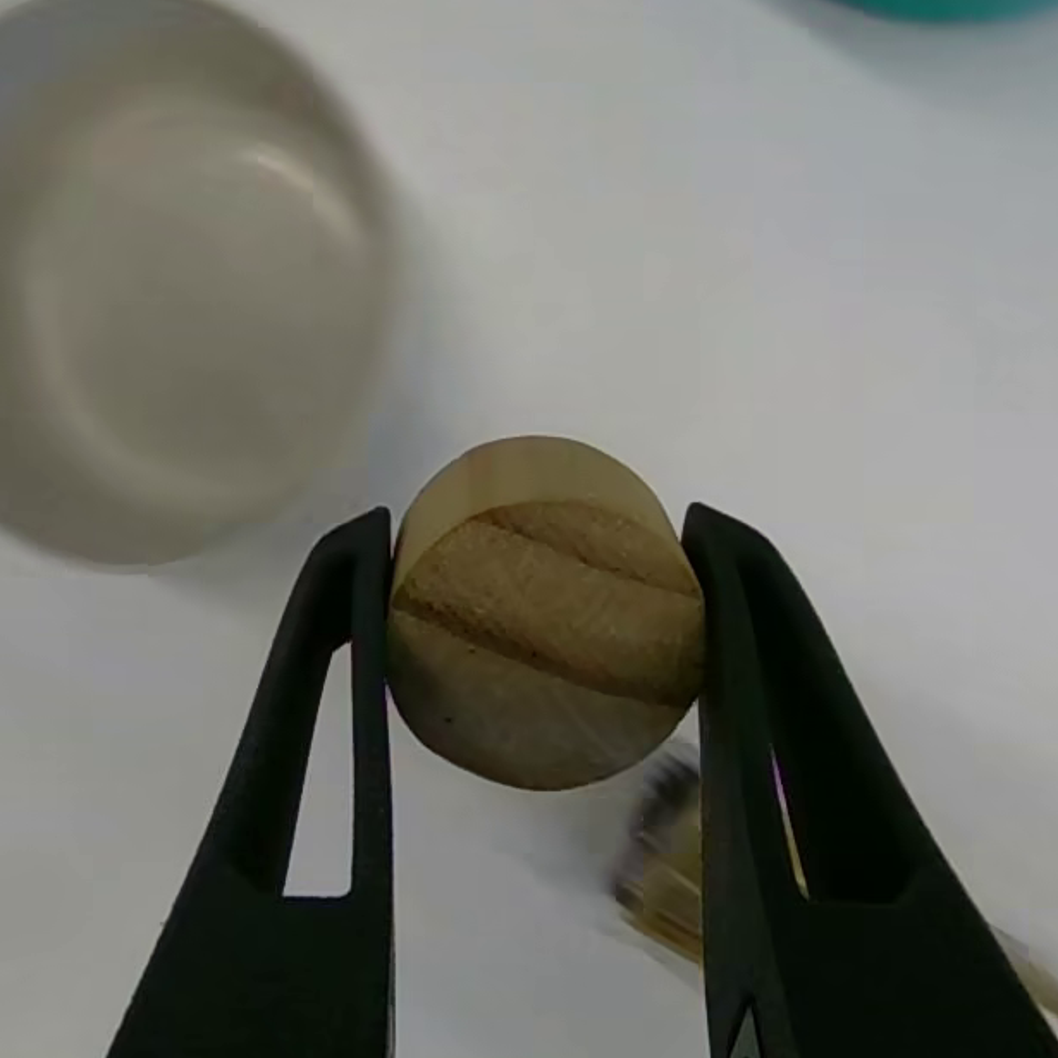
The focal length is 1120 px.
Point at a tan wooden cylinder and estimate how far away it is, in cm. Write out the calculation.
Position in the image: (542, 613)
Edges: (389, 614), (702, 614)
Span in pixels = 702 - 389 = 313 px
Physical span ~ 3.2 cm
Distance from the camera = focal length * physical span / span in pixels = 1120 * 3.2 / 313 = 11.5 cm
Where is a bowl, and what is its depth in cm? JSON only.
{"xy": [131, 267], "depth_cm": 27.6}
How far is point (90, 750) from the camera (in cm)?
30.0
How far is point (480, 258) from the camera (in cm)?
27.3
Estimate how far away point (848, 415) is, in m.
0.27
